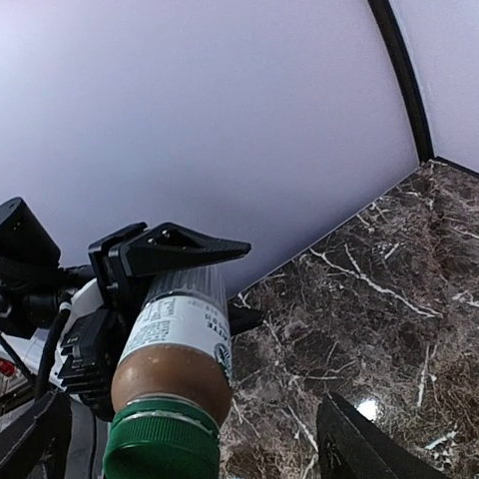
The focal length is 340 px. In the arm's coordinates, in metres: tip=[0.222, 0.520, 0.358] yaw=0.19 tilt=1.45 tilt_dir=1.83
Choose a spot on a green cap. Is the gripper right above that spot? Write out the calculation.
Green cap: pixel (163, 438)
Spot straight below the gripper: below the picture
Error right in the picture ~ -0.015 m
Error up in the picture ~ -0.003 m
Picture right, in the arm's axes = (cos(yaw), sin(yaw)) = (cos(0.19), sin(0.19)) = (0.982, 0.189)
Picture up, in the arm's axes = (-sin(yaw), cos(yaw)) = (-0.189, 0.982)
Move = error right * picture right + error up * picture up = -0.015 * (0.982, 0.189) + (-0.003) * (-0.189, 0.982) = (-0.014, -0.006) m
New position = tip + move = (0.222, 0.520) + (-0.014, -0.006) = (0.208, 0.514) m
Length of the move = sqrt((-0.014)**2 + (-0.006)**2) = 0.015 m
Lined up (within 0.02 m)? 0.015 < 0.02, so yes
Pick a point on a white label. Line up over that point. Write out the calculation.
White label: pixel (176, 319)
Spot straight below the gripper: below the picture
Error right in the picture ~ -0.019 m
Error up in the picture ~ 0.062 m
Picture right, in the arm's axes = (cos(yaw), sin(yaw)) = (cos(0.19), sin(0.19)) = (0.982, 0.189)
Picture up, in the arm's axes = (-sin(yaw), cos(yaw)) = (-0.189, 0.982)
Move = error right * picture right + error up * picture up = -0.019 * (0.982, 0.189) + 0.062 * (-0.189, 0.982) = (-0.030, 0.057) m
New position = tip + move = (0.222, 0.520) + (-0.030, 0.057) = (0.192, 0.577) m
Length of the move = sqrt((-0.030)**2 + 0.057**2) = 0.064 m
Lined up to begin with (within 0.02 m)? 0.064 >= 0.02, so no
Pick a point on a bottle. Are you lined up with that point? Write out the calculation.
Bottle: pixel (172, 393)
Spot straight below the gripper: below the picture
Error right in the picture ~ -0.018 m
Error up in the picture ~ 0.019 m
Picture right, in the arm's axes = (cos(yaw), sin(yaw)) = (cos(0.19), sin(0.19)) = (0.982, 0.189)
Picture up, in the arm's axes = (-sin(yaw), cos(yaw)) = (-0.189, 0.982)
Move = error right * picture right + error up * picture up = -0.018 * (0.982, 0.189) + 0.019 * (-0.189, 0.982) = (-0.021, 0.015) m
New position = tip + move = (0.222, 0.520) + (-0.021, 0.015) = (0.201, 0.535) m
Length of the move = sqrt((-0.021)**2 + 0.015**2) = 0.026 m
Lined up (within 0.02 m)? 0.026 >= 0.02, so no
